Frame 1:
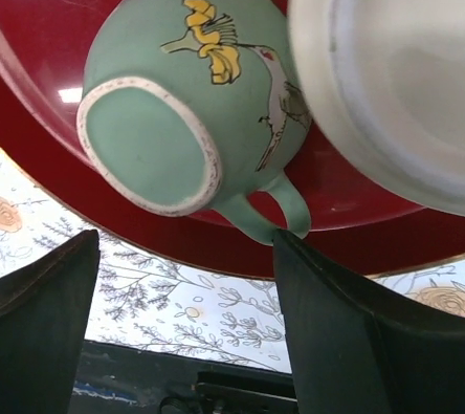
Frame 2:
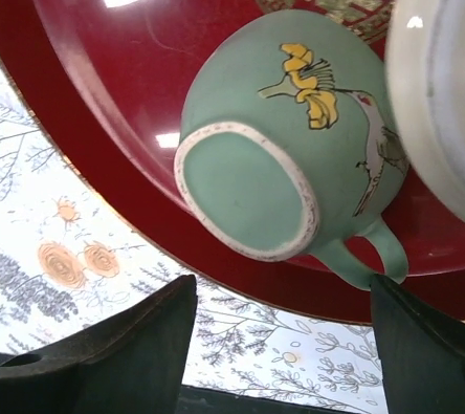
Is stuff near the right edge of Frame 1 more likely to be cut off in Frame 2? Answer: yes
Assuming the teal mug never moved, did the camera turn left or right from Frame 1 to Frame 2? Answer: left
